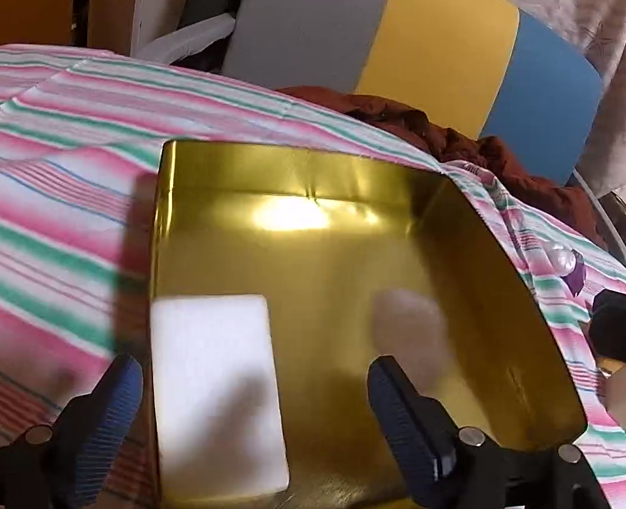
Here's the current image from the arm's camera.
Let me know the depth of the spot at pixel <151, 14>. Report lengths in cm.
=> about 111.5 centimetres
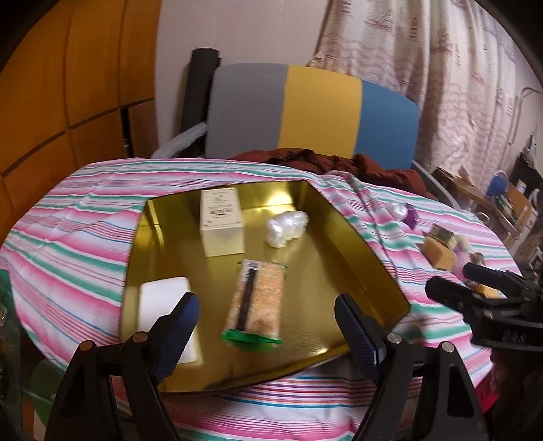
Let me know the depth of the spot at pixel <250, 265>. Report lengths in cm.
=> about 23.8 centimetres
